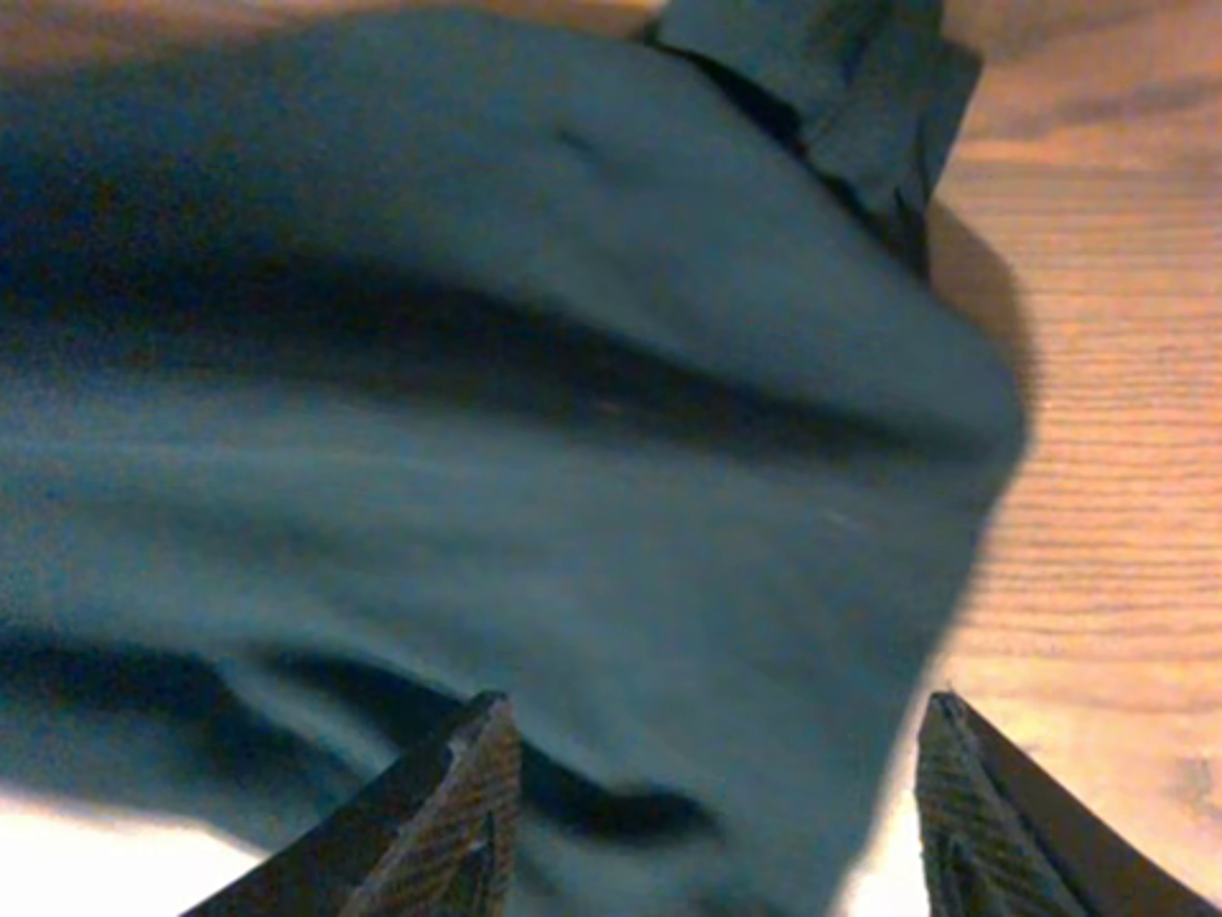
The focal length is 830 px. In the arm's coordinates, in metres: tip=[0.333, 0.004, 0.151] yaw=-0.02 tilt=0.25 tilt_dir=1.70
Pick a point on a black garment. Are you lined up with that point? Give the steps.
Black garment: pixel (451, 393)
Spot straight below the gripper: (740, 479)
Error right in the picture ≈ -0.087 m
Error up in the picture ≈ 0.025 m
Picture right, in the arm's axes = (cos(yaw), sin(yaw)) = (cos(-0.02), sin(-0.02)) = (1.000, -0.020)
Picture up, in the arm's axes = (-sin(yaw), cos(yaw)) = (0.020, 1.000)
Move = error right × picture right + error up × picture up = -0.087 × (1.000, -0.020) + 0.025 × (0.020, 1.000) = (-0.086, 0.027) m
Target = tip + move = (0.333, 0.004) + (-0.086, 0.027) = (0.247, 0.031) m
Length of the move = √((-0.086)² + 0.027²) = 0.090 m
Lined up (within 0.02 m)? 0.090 ≥ 0.02, so no
